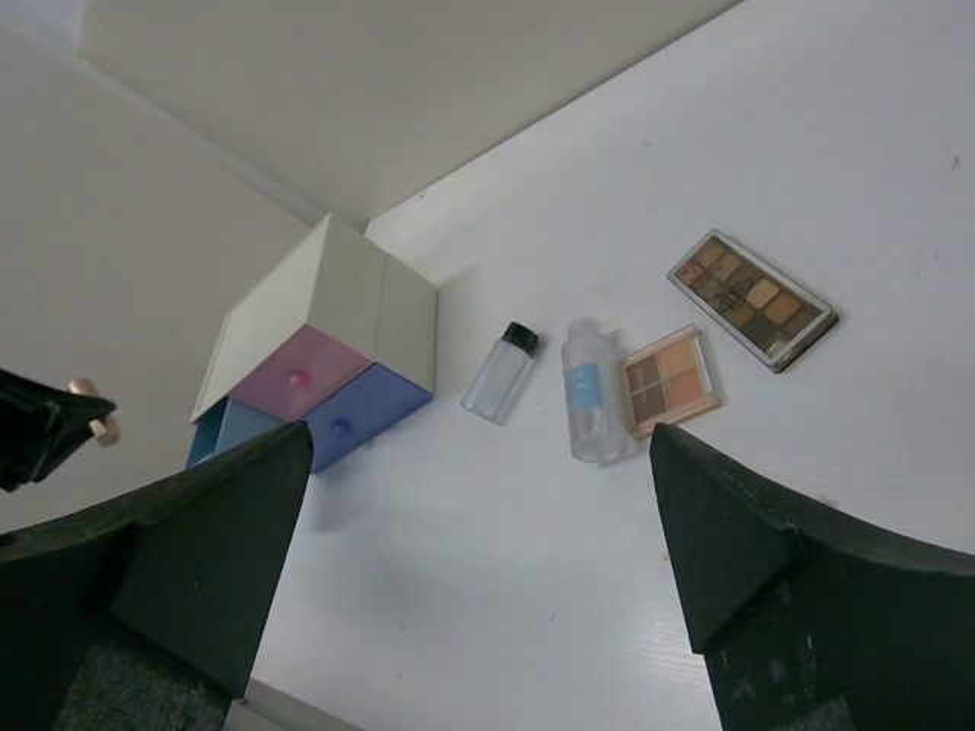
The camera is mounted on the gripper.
The dark-blue drawer at (366, 411) has a depth from the camera of 66cm.
The bottle measures 4cm across.
Taking depth into account, the pink drawer at (290, 370) and the bottle at (500, 370) are 22cm apart.
The real-world distance between the dark-blue drawer at (366, 411) and the tube at (591, 389) is approximately 31cm.
